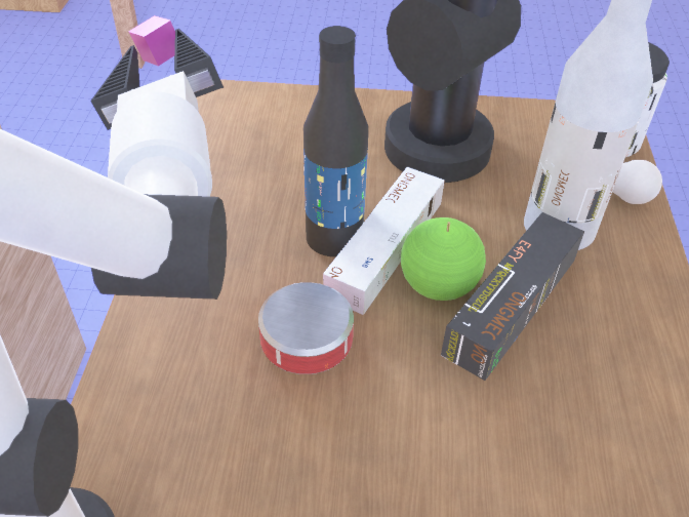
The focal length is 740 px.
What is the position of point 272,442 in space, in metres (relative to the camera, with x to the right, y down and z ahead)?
(-0.059, 0.151, 0.603)

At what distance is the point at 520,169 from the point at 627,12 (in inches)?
10.78

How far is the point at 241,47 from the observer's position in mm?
2273

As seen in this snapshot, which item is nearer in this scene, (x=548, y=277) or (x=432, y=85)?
(x=548, y=277)

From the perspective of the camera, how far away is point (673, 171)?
1.890 meters

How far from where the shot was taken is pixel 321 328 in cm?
64.2

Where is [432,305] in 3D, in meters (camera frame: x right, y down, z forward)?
(0.084, 0.045, 0.710)

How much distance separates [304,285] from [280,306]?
3.2 cm

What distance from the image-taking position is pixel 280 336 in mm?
635

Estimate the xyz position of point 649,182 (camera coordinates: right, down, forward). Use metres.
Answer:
(0.322, -0.081, 0.783)

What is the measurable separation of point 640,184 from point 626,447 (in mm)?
304

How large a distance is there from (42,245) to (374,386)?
351 millimetres

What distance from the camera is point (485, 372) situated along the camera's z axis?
0.642 meters

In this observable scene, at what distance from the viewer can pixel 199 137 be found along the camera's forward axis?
0.533 meters

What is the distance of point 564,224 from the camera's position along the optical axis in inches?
28.70

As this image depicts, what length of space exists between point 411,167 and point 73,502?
19.90 inches

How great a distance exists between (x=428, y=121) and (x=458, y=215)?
0.359ft

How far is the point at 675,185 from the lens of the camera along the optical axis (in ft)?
6.081

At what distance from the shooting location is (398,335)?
2.240ft
